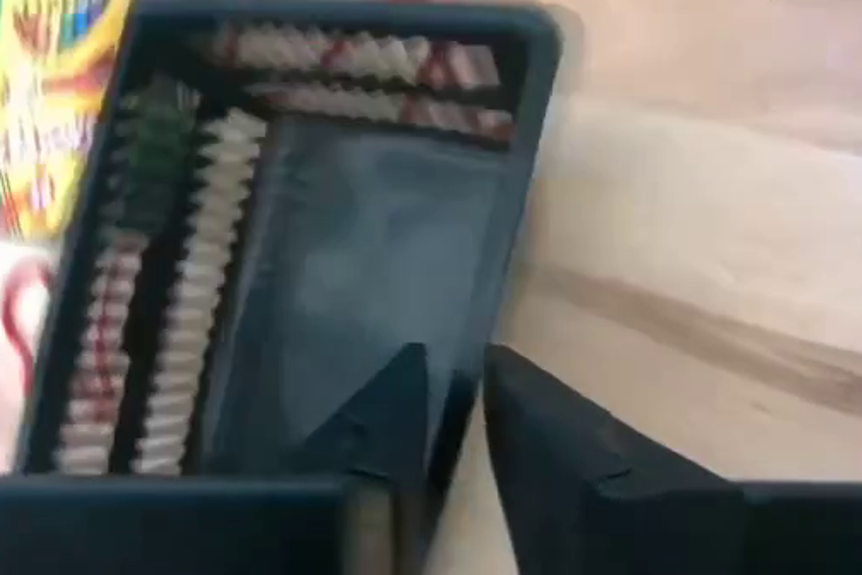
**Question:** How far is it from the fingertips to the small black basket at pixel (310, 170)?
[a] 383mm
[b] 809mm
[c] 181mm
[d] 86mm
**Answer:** [d] 86mm

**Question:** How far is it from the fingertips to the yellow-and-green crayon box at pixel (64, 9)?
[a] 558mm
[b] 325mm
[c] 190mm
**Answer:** [c] 190mm

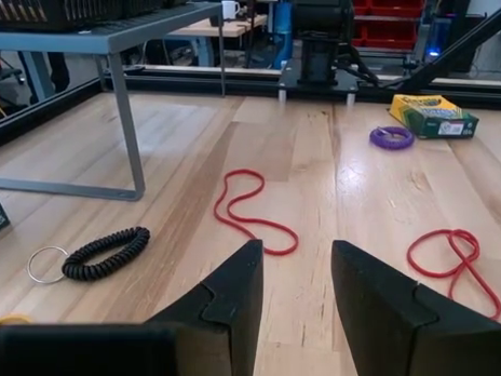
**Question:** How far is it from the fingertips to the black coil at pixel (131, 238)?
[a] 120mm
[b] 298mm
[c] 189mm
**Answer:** [c] 189mm

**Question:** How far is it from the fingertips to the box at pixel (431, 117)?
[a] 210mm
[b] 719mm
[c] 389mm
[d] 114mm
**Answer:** [c] 389mm

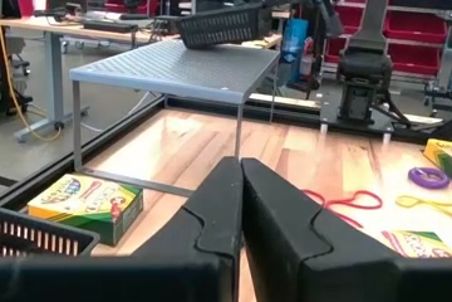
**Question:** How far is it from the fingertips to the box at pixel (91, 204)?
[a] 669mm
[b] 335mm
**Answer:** [b] 335mm

